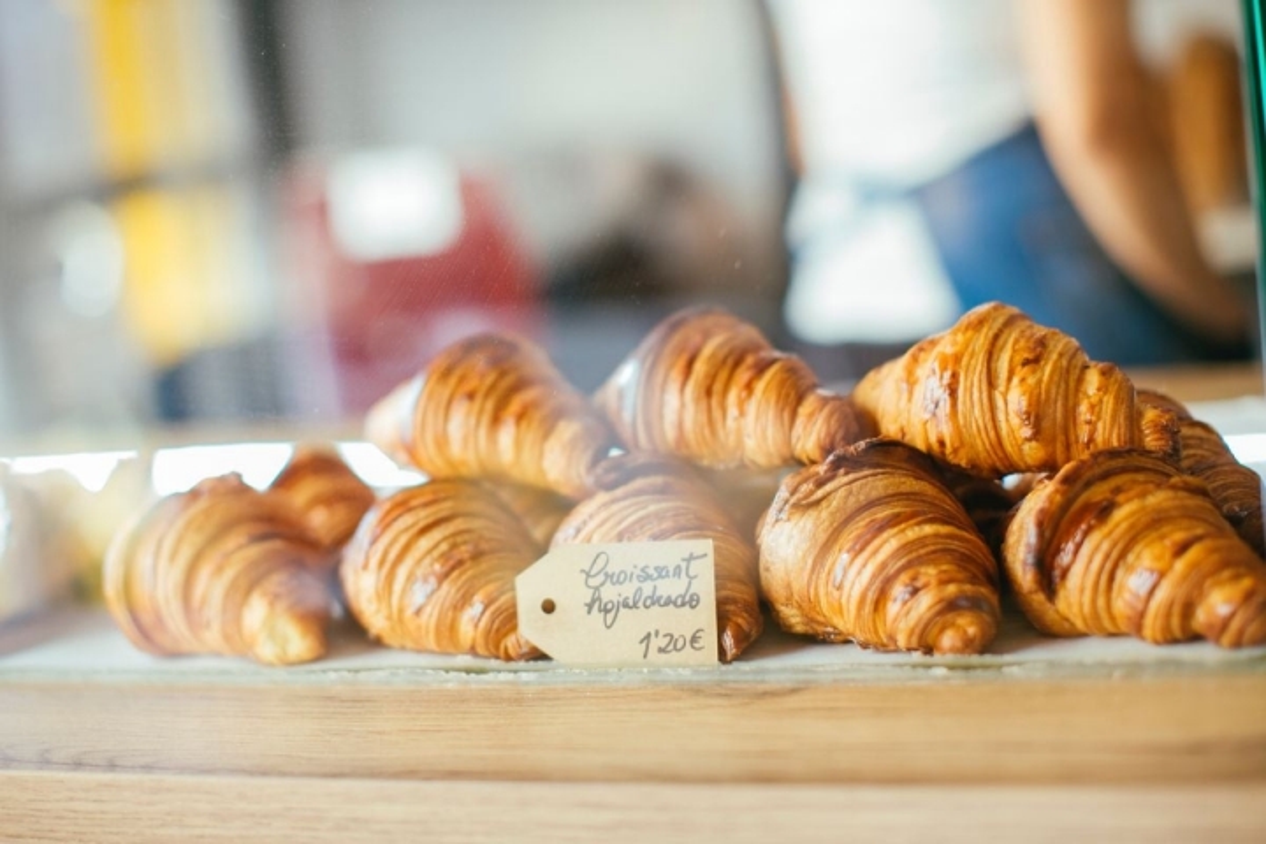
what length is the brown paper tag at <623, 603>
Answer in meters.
I make the brown paper tag at <623, 603> about 0.077 m.
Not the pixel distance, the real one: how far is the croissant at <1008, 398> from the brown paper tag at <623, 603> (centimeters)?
Roughly 16.9 cm in a straight line.
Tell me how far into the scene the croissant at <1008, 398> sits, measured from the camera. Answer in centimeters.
I'd say 65.7 cm.
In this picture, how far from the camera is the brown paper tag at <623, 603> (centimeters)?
I'd estimate 68.0 cm.
